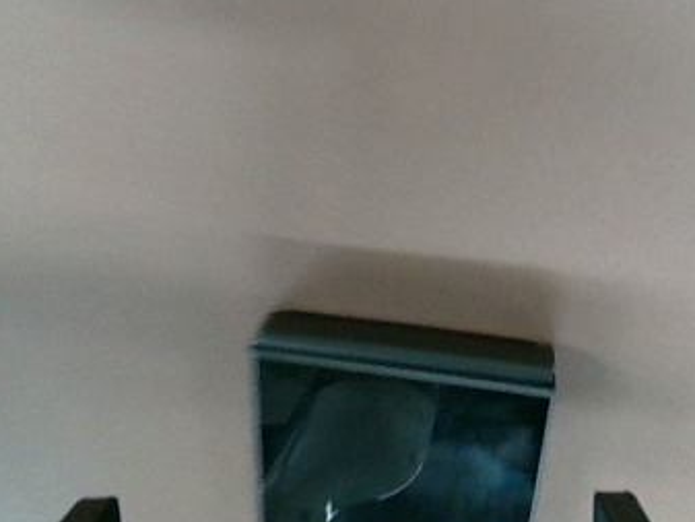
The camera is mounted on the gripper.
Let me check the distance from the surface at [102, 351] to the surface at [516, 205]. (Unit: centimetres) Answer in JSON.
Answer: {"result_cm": 11.9}
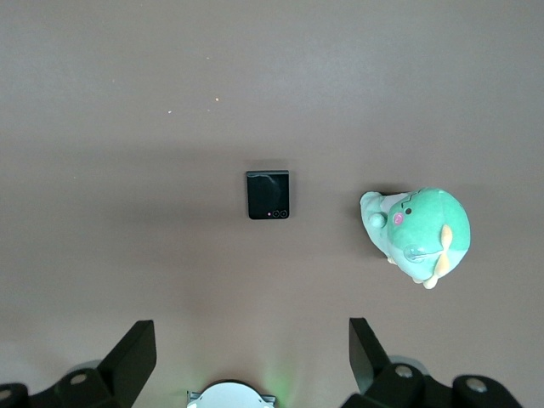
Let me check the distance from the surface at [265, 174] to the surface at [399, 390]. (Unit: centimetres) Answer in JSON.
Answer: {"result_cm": 47.1}
